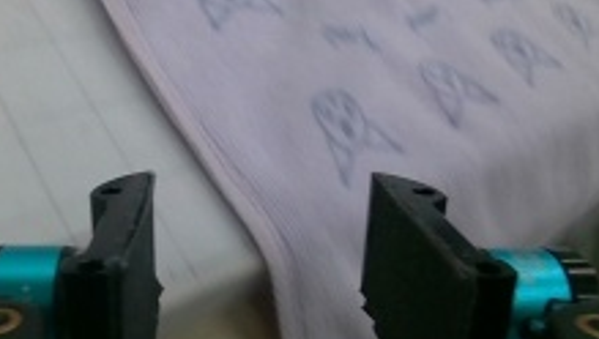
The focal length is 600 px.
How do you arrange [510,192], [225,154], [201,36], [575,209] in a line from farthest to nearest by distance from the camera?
[575,209]
[510,192]
[201,36]
[225,154]

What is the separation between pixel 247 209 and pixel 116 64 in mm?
52

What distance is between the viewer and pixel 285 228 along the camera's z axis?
0.455 ft

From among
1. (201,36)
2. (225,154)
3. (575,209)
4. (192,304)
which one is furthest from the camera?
(575,209)

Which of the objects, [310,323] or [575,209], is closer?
[310,323]

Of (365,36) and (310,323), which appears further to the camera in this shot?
(365,36)

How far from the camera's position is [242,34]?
0.18 m

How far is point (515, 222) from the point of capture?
203 mm

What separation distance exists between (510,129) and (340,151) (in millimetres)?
70

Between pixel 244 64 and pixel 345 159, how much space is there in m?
0.04

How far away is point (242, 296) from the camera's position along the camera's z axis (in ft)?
0.44

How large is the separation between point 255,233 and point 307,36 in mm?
82

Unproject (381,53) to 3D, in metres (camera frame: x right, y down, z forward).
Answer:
(0.026, -0.038, 0.203)

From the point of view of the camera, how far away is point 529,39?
0.25 meters

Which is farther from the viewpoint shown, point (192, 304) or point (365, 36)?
point (365, 36)

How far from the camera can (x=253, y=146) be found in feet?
0.49

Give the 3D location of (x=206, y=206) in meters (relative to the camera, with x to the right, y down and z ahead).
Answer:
(-0.021, 0.008, 0.134)

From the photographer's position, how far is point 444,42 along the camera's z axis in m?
0.23

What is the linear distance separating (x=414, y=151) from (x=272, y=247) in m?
0.06

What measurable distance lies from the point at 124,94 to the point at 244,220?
0.04m

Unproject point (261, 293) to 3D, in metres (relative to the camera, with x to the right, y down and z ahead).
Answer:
(-0.009, 0.029, 0.139)

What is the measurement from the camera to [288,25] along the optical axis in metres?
0.19

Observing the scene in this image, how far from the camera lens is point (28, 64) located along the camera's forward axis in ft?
0.45
